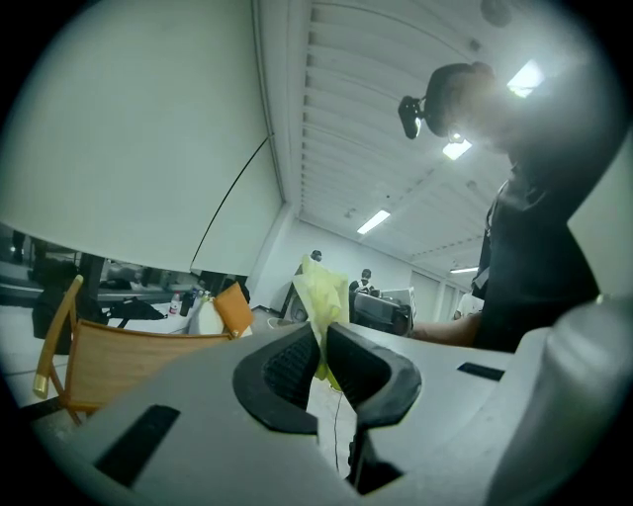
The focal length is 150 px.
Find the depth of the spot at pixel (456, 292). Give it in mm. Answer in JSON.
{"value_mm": 4549}
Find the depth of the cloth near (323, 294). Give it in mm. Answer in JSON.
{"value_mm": 110}
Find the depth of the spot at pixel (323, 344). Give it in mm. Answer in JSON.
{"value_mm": 100}
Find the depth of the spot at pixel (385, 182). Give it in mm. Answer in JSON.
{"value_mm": 2152}
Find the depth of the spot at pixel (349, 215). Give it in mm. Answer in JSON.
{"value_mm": 2931}
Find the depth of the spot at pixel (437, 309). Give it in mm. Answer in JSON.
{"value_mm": 4290}
